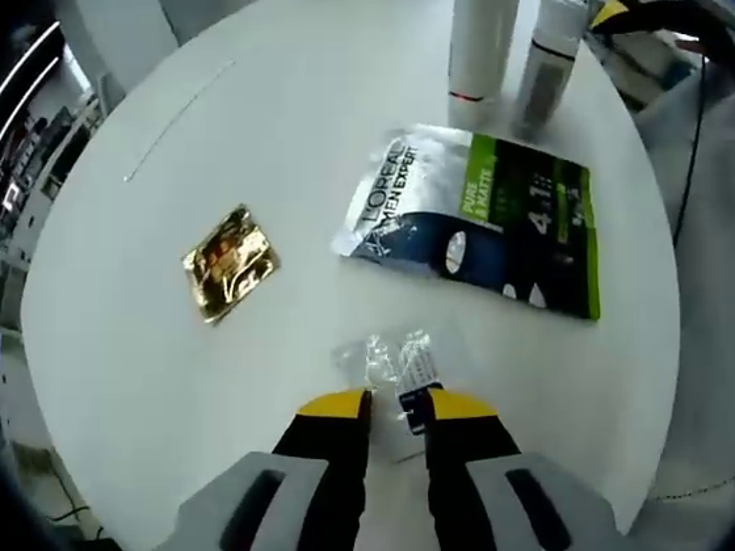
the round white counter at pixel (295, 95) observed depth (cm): 23.0
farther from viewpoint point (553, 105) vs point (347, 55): point (347, 55)
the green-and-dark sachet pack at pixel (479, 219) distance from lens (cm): 14.8
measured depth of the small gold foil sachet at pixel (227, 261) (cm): 16.8
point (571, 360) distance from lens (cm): 11.6
